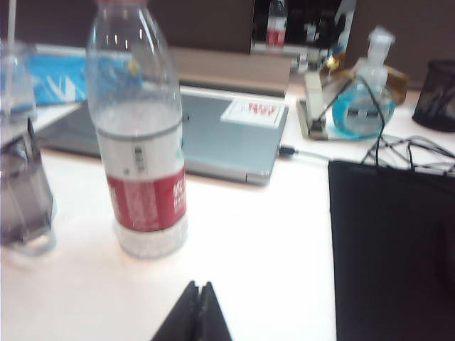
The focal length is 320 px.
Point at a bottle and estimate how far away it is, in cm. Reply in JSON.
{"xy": [139, 135], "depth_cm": 21.3}
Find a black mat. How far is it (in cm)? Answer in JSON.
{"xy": [394, 248], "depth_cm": 30.4}
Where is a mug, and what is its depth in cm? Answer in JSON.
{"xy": [23, 188], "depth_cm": 25.7}
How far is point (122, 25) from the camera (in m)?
0.187
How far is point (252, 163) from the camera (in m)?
0.388
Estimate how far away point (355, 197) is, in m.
0.369
